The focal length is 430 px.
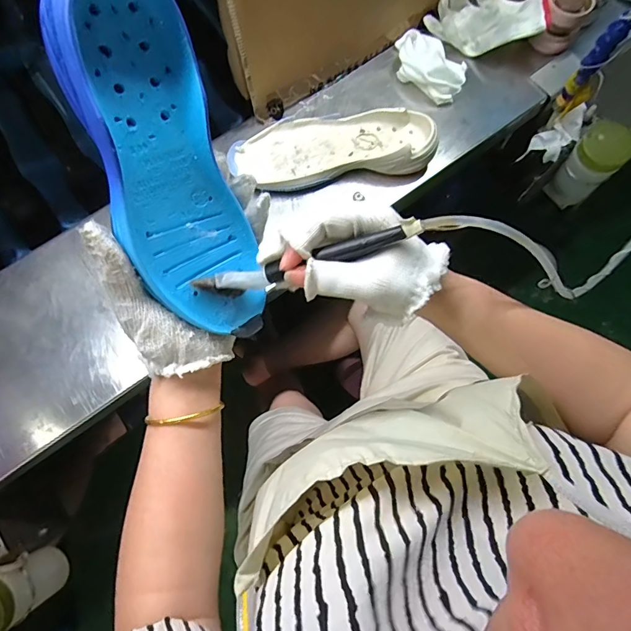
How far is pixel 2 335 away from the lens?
0.549 m

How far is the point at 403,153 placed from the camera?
56.9 cm

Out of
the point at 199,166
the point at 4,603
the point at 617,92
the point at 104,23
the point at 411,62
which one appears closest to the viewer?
the point at 104,23

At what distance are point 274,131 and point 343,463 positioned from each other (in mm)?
514

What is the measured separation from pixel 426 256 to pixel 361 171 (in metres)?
0.345

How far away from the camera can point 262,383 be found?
95.4cm

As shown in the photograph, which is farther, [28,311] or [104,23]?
[28,311]

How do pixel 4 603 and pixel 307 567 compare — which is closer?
pixel 307 567

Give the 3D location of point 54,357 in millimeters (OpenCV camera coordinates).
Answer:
(-333, 53, 543)

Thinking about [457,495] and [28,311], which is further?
[28,311]

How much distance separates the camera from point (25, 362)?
540mm

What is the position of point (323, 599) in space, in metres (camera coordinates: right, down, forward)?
(0.004, 0.121, 0.182)

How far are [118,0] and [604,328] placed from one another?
4.826 feet

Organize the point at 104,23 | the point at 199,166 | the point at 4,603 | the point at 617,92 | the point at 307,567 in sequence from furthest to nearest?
the point at 617,92, the point at 4,603, the point at 199,166, the point at 104,23, the point at 307,567

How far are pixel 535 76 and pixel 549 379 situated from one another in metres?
0.561

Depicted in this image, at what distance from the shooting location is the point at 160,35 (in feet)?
0.846

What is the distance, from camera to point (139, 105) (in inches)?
10.37

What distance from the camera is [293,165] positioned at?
589 mm

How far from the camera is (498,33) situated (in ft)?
2.054

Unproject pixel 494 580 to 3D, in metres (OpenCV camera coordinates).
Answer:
(0.089, 0.131, 0.211)

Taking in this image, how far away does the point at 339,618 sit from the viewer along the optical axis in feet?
0.564

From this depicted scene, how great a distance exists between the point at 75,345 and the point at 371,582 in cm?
50.0

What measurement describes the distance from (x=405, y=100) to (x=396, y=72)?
4.8cm
